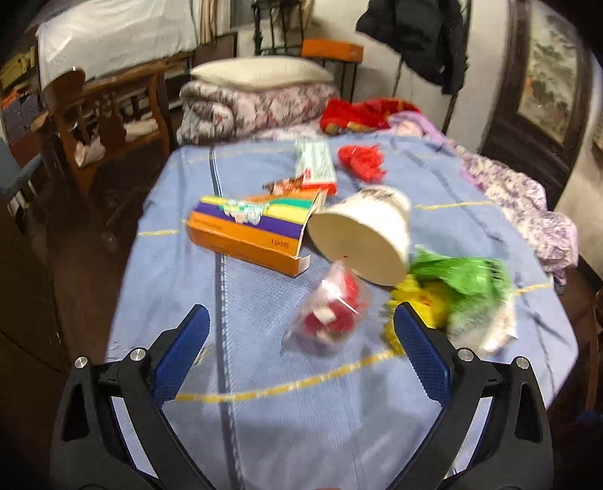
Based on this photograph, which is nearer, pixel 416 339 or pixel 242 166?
pixel 416 339

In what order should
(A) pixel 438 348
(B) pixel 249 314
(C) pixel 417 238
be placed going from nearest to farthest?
(A) pixel 438 348, (B) pixel 249 314, (C) pixel 417 238

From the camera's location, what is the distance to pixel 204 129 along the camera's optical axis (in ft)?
2.65

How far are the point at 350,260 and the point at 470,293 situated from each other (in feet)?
0.32

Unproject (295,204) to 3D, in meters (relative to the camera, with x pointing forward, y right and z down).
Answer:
(0.179, -0.005, -0.028)

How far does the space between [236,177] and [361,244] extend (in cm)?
18.7

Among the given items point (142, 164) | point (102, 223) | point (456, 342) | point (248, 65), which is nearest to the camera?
point (456, 342)

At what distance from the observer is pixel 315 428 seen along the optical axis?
104 mm

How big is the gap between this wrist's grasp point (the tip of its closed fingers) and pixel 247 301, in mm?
54

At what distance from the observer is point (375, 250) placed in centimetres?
16.6

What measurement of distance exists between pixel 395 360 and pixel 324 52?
1.54m

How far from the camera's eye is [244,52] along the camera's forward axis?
5.517 feet

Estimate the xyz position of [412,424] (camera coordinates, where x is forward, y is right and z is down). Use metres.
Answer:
(0.099, 0.070, 0.116)

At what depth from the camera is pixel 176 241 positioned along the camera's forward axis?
7.90 inches

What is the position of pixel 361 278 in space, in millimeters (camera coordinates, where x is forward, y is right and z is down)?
(184, 48, 30)

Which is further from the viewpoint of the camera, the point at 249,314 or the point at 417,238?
the point at 417,238

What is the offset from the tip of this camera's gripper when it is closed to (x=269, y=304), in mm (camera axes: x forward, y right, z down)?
(33, -24, 12)

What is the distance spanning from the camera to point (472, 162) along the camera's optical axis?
790mm

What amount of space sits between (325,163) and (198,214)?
155mm

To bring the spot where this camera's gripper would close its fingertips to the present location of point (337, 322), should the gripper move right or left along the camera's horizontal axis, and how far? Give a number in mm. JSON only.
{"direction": "right", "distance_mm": 19}

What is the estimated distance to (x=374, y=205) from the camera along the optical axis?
179mm

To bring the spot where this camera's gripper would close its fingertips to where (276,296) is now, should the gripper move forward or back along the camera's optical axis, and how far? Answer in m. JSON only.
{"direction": "forward", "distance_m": 0.039}

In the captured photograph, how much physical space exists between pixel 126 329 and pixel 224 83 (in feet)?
3.09

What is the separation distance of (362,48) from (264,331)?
1.60 metres

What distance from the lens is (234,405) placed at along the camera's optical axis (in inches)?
4.40

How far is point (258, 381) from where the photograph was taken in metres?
0.12

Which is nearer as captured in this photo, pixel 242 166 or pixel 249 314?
pixel 249 314
